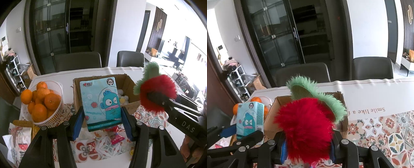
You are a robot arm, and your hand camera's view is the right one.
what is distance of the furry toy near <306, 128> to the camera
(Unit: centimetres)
7.8 centimetres.
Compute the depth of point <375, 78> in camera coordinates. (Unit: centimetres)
62.3 centimetres.
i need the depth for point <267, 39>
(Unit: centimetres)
138.6 centimetres.
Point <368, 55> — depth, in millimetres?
1251 millimetres.
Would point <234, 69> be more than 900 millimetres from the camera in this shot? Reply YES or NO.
YES.
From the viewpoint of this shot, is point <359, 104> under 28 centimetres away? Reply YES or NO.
NO.
